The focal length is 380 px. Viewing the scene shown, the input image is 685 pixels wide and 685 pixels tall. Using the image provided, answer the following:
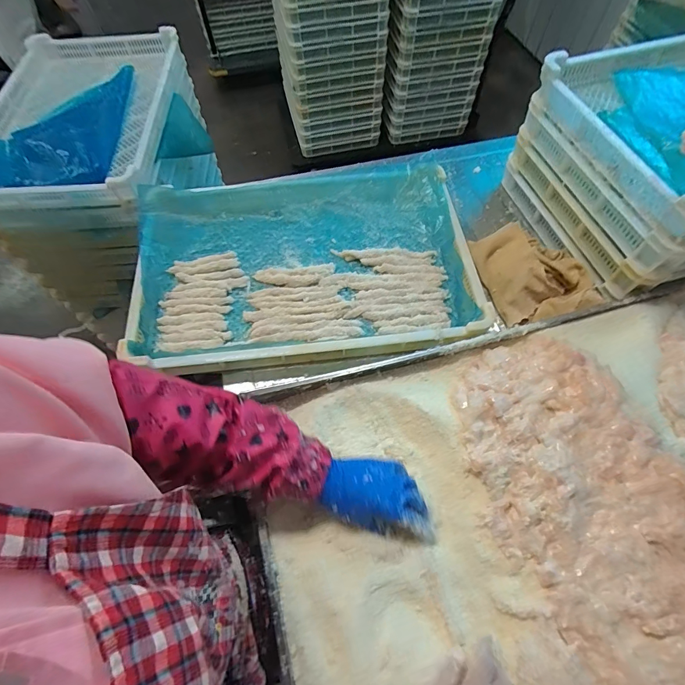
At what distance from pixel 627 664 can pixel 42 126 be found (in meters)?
1.42

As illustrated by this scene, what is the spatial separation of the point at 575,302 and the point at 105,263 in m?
1.05

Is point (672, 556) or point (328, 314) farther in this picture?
point (328, 314)

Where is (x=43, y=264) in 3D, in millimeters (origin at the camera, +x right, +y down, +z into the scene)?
(-757, -198, 957)

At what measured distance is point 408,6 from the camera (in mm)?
1451

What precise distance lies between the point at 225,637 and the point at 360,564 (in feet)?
0.57

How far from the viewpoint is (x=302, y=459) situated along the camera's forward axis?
42.2cm

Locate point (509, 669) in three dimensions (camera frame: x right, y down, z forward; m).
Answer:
(0.177, 0.348, 0.403)

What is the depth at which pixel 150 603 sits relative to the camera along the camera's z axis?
0.22 meters

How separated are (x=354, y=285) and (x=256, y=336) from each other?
0.20m

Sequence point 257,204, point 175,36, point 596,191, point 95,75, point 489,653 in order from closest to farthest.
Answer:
point 489,653 → point 596,191 → point 257,204 → point 175,36 → point 95,75

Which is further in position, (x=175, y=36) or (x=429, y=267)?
(x=175, y=36)

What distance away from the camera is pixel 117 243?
908 mm

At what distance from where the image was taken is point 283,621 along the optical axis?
40.5 centimetres

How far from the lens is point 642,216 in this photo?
0.55 m

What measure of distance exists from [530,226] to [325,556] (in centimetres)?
72.3

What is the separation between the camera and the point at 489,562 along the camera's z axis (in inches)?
17.49

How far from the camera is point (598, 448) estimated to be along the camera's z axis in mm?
465

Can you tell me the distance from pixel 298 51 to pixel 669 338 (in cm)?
164.0

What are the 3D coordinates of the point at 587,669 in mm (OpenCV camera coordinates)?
(250, 333, 386)

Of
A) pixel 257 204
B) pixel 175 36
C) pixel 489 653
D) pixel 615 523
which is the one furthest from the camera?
pixel 175 36

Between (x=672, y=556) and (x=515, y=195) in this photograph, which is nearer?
(x=672, y=556)

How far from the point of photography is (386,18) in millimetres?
1471
